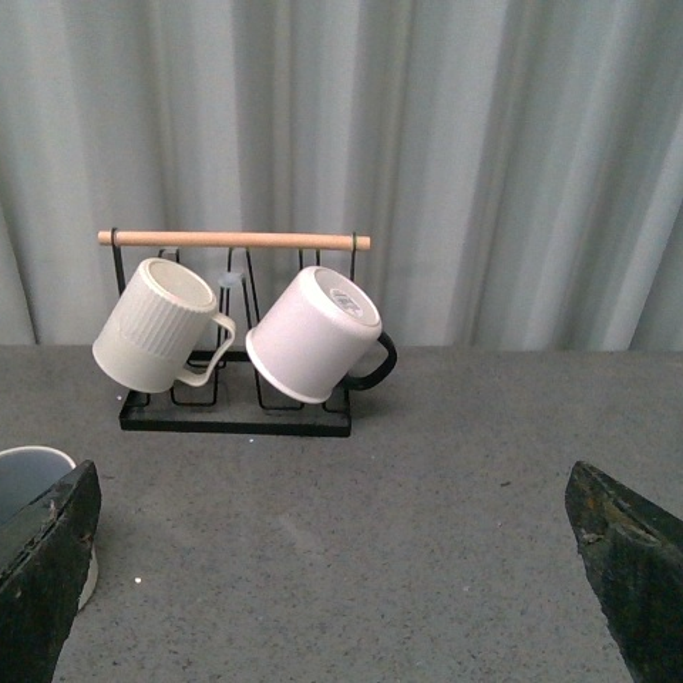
> how far is the cup at pixel (162, 313) in front of gripper along the direction its pointing
Give it in cm. Leave out the unit.
34.3
> How far across, left or right, is the cup at pixel (162, 313) from the jaws? Give it in cm. Leave out the unit. Positive means right.
-10.2
